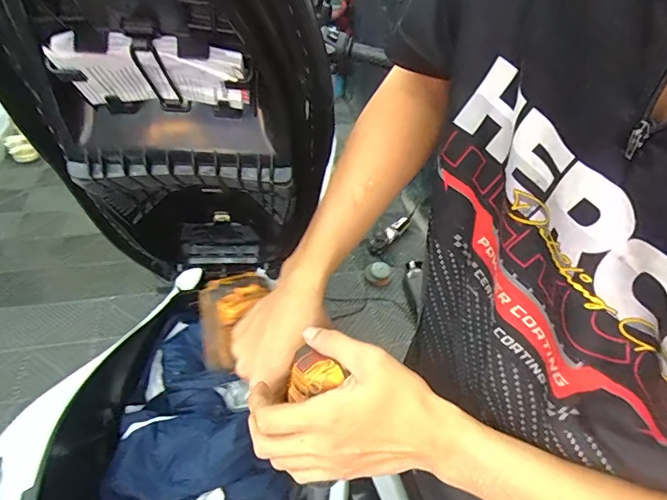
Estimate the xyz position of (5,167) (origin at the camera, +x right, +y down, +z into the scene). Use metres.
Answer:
(-1.653, -0.419, 2.356)

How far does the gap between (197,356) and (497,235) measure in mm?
602

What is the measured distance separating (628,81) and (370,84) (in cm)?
70.4

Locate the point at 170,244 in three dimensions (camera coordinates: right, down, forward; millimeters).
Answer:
(-299, -10, 849)

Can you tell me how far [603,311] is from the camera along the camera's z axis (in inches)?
9.59

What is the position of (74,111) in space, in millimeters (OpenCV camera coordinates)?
(-265, -142, 477)

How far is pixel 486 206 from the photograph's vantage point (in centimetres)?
32.5

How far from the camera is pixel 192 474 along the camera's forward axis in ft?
2.003

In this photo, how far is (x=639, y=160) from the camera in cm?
20.3

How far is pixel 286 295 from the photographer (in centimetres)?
40.5

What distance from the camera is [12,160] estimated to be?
2.410 m

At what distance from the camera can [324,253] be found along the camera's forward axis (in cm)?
40.4

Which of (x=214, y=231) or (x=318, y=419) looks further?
(x=214, y=231)

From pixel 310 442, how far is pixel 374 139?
0.265 metres

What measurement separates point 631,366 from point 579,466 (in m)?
0.084

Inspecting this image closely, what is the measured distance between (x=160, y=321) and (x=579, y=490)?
0.749 metres

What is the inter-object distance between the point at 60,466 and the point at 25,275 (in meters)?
1.496

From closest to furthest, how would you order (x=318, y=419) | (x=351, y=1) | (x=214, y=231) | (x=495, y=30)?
(x=495, y=30)
(x=318, y=419)
(x=214, y=231)
(x=351, y=1)

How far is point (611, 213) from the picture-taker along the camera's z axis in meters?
0.224

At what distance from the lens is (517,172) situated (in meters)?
0.276

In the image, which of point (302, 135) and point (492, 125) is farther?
point (302, 135)

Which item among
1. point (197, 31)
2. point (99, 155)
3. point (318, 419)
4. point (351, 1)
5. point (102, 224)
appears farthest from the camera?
point (351, 1)

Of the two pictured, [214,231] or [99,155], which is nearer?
[99,155]
